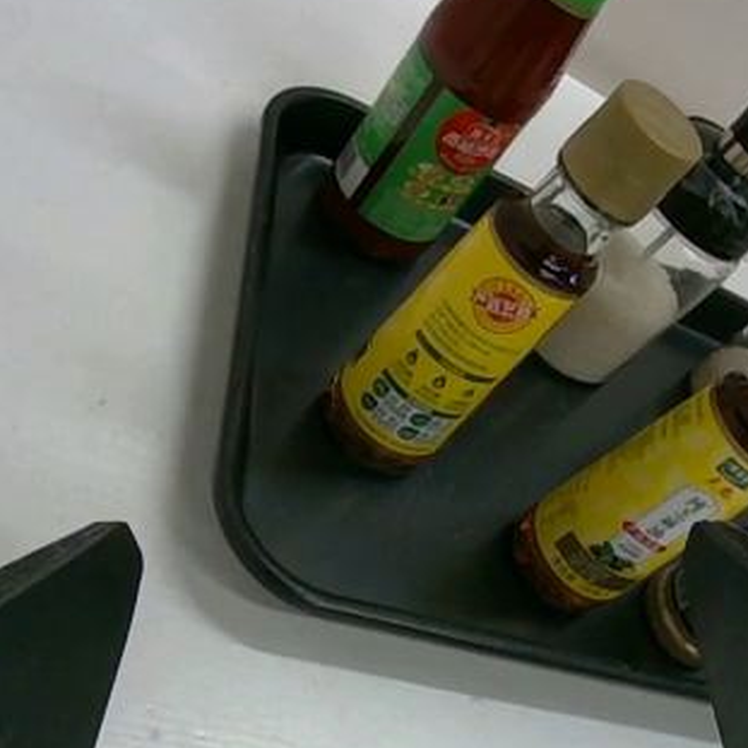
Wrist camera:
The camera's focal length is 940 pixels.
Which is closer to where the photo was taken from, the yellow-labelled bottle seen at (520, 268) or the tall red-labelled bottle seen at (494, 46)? The yellow-labelled bottle
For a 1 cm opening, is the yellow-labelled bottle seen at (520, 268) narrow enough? No
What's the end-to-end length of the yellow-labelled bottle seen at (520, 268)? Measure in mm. 149 mm
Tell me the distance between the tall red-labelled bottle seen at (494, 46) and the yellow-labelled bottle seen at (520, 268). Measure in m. 0.104 m
